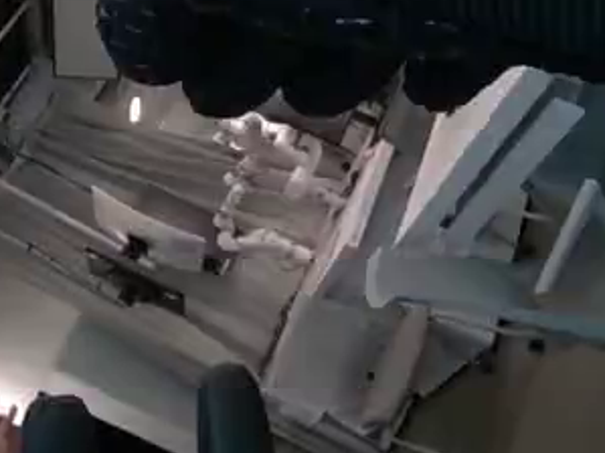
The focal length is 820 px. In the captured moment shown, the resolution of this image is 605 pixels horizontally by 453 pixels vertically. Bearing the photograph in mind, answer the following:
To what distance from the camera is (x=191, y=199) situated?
491.7 cm

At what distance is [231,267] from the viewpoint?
4.632 metres

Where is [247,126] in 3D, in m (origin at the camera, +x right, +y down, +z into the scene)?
(-0.257, -0.465, 3.748)

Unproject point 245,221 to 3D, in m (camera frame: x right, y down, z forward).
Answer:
(-0.323, -0.031, 4.552)

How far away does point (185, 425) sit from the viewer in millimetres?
4365

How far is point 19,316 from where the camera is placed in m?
4.460

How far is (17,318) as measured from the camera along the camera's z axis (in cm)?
445.3

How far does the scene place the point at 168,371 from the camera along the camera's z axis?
447.2 centimetres

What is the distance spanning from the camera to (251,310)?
4523 millimetres

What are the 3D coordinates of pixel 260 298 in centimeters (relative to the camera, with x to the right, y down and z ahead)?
(-24.5, 39.8, 457.3)

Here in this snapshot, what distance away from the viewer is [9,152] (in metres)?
4.863

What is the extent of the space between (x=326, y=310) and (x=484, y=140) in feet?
6.126

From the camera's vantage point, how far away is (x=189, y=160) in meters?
5.060
